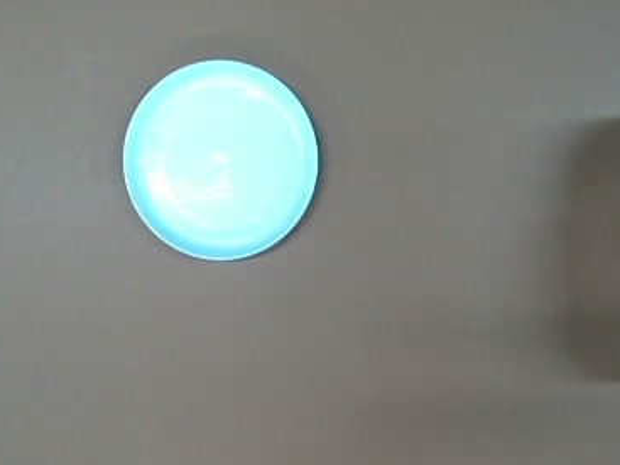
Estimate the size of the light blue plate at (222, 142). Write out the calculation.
Actual span ~ 18.5 cm
Opposite edges: (220, 61), (220, 259)
Span in pixels = 259 - 61 = 198 px
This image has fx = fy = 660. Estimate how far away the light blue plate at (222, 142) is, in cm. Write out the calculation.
Distance from the camera = focal length * actual span / span in pixels = 660 * 18.5 / 198 = 61.7 cm
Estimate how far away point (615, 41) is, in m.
0.614
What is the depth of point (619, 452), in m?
0.669
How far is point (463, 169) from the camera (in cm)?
63.3
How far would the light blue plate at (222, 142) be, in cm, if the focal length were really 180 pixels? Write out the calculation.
Distance from the camera = focal length * actual span / span in pixels = 180 * 18.5 / 198 = 16.8 cm
